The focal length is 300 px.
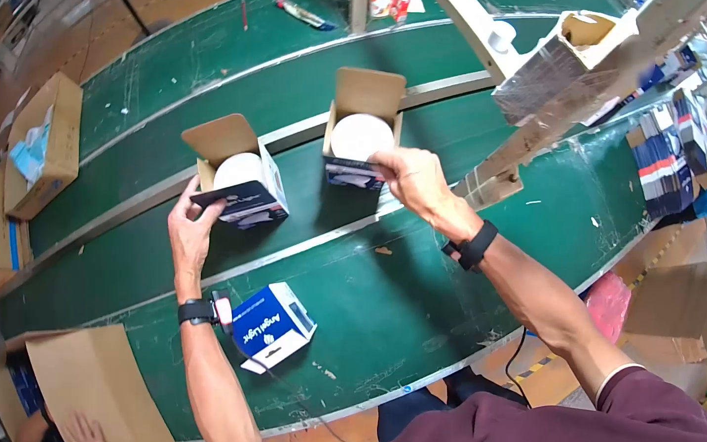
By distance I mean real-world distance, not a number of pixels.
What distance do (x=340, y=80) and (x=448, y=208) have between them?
0.275 metres

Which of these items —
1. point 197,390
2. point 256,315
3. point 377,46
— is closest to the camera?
point 197,390

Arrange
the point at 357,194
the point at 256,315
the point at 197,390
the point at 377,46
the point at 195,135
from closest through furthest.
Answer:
the point at 197,390
the point at 195,135
the point at 256,315
the point at 357,194
the point at 377,46

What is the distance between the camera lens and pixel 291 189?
0.690 m

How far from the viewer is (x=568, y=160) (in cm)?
71.4

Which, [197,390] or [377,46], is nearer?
[197,390]

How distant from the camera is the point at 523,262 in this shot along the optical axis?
13.35 inches

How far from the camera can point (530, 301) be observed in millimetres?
325

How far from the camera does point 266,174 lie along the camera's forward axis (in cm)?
56.4

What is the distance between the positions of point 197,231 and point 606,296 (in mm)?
1375

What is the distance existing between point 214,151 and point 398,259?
441mm

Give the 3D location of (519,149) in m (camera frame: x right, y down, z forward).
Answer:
(0.198, -0.085, 0.316)

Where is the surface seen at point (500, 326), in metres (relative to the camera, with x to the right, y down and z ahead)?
(0.354, 0.261, 0.643)

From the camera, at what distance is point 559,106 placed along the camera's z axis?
0.206 meters

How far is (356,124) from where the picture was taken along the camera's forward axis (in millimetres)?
574

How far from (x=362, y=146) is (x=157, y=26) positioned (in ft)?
7.061

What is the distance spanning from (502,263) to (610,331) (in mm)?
1098

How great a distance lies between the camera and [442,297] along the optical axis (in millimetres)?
656

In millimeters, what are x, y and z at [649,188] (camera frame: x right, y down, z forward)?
(1039, -97, 677)

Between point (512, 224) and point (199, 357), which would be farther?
point (512, 224)

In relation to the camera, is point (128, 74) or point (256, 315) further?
point (128, 74)

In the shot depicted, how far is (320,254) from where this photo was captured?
0.664 metres

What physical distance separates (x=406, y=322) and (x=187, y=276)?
1.529ft
